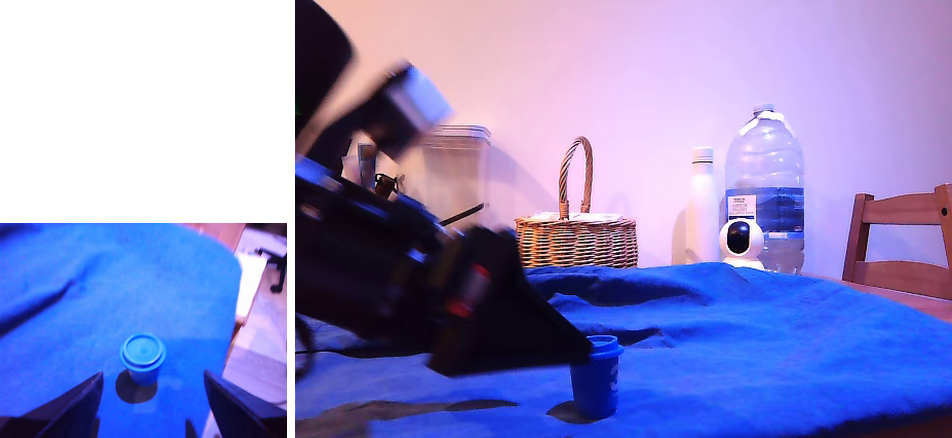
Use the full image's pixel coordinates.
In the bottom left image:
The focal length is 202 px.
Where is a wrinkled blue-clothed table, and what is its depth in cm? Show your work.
Pixel: (67, 312)
Opposite edges: (12, 330), (232, 330)
Span in pixels = 232 − 12 = 220 px
True span ≈ 23.0 cm
Distance from the camera = focal length × true span ÷ span in pixels = 202 × 23.0 ÷ 220 = 21.1 cm
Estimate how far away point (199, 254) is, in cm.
31.0
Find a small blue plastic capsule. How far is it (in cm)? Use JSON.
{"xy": [143, 357], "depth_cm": 15.1}
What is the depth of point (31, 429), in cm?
6.4
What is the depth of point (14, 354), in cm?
18.7
